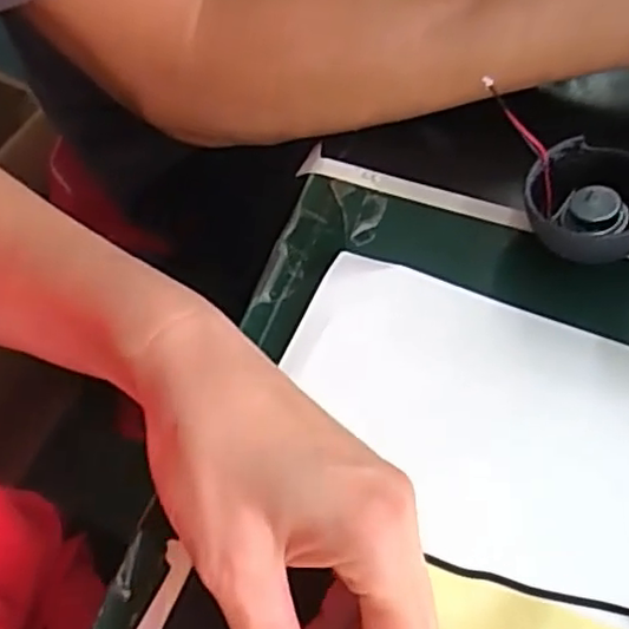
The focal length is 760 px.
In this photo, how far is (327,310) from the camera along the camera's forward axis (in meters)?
0.347

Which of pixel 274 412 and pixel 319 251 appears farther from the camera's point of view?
pixel 319 251

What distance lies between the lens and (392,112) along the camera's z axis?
387mm

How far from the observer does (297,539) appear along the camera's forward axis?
22.6 cm

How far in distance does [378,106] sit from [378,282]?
3.55 inches

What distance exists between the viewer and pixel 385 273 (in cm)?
35.7

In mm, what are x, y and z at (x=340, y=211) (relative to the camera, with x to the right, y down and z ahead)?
(13, -51, 381)

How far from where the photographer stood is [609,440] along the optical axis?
31.4cm

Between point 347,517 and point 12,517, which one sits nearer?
point 347,517

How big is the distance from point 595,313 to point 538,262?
37mm

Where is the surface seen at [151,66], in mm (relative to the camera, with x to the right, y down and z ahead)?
(-76, -116, 365)

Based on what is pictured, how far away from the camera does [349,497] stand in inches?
8.70

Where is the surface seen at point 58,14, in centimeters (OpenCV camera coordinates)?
(-11.4, -13.4, 35.0)

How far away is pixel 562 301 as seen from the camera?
345 mm

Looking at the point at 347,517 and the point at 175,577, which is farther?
the point at 175,577

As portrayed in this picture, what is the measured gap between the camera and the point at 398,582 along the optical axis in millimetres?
220

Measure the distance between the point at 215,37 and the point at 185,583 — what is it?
0.796 feet

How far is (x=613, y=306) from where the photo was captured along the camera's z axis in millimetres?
342

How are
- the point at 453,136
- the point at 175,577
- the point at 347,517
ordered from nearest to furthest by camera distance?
the point at 347,517
the point at 175,577
the point at 453,136

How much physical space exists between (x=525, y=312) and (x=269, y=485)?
0.560ft

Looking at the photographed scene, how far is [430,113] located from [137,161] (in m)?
0.309

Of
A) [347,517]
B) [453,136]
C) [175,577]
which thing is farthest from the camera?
[453,136]

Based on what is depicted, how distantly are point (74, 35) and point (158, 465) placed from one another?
221 mm
